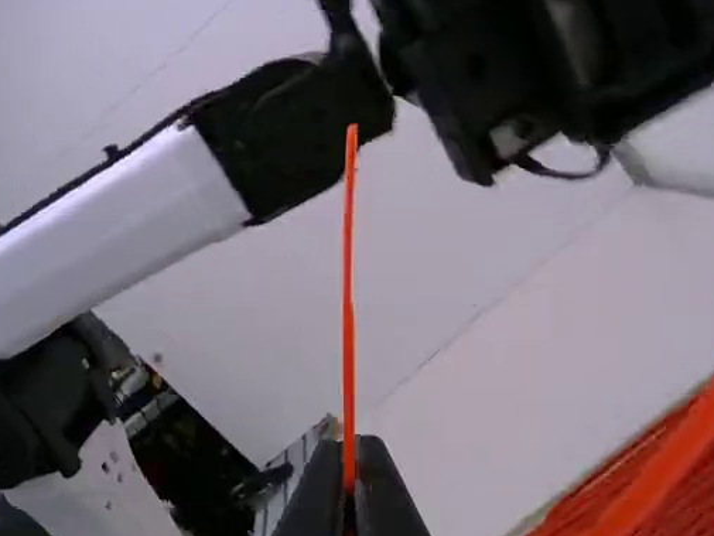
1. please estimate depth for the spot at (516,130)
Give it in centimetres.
15.7 centimetres
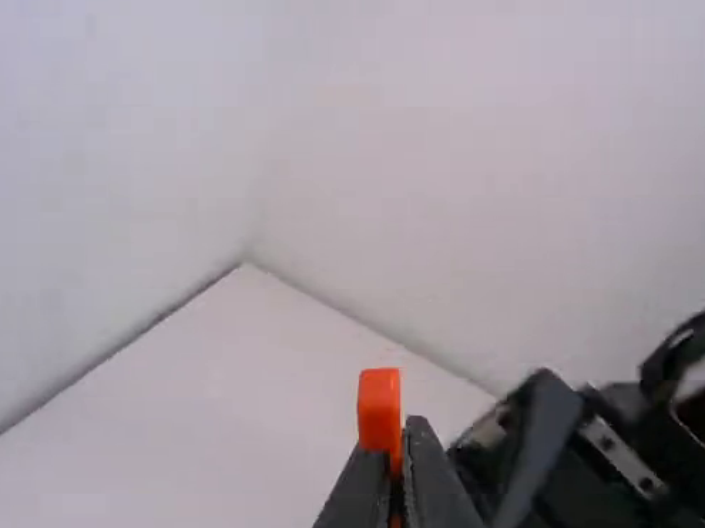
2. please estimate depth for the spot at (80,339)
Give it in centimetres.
66.8 centimetres
